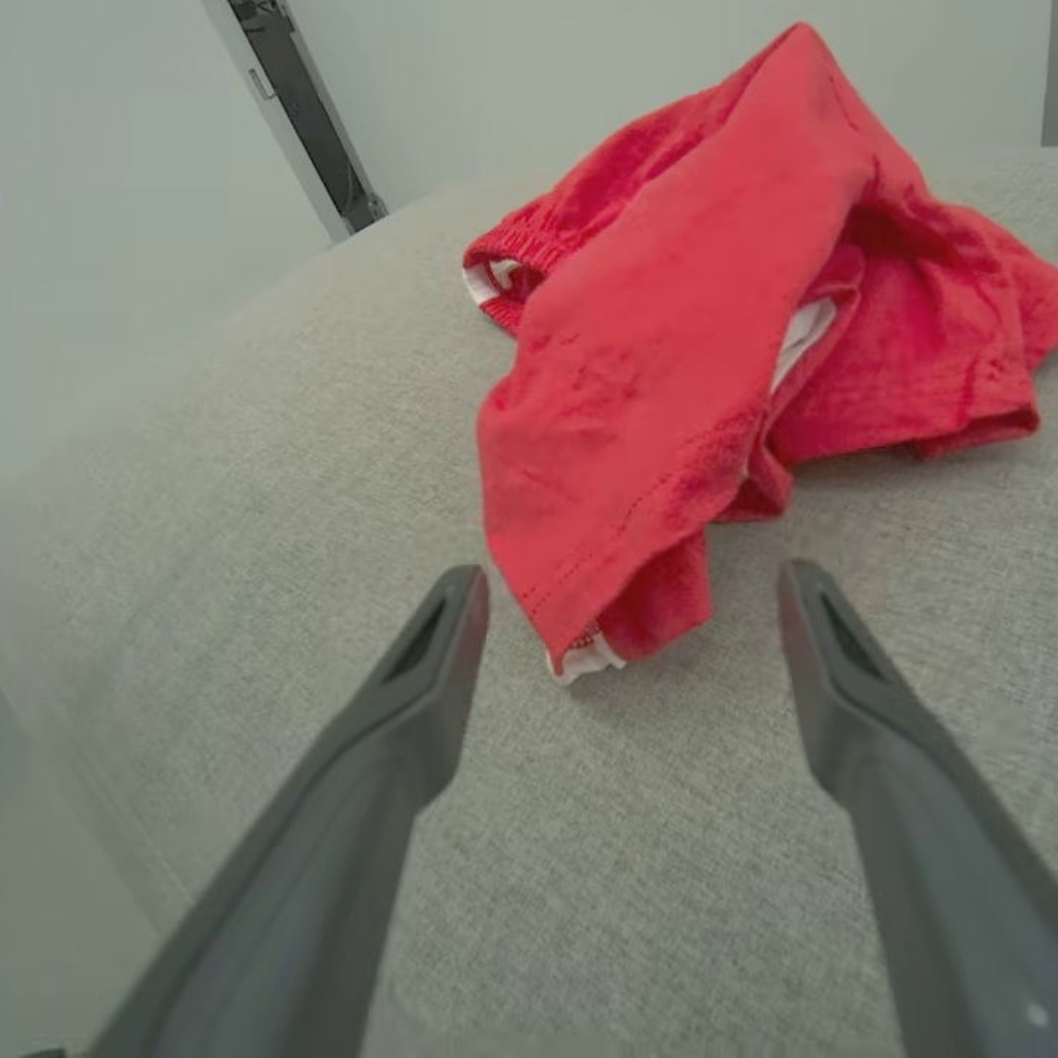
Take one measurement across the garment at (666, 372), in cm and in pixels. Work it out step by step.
Physical size ~ 16.0 cm
Edge pixels: (482, 480), (956, 204)
Size in the image = sqrt((956 - 482)**2 + (480 - 204)**2) = 548 px
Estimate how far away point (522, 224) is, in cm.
33.4
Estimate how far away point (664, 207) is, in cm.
19.3
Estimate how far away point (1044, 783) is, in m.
0.146
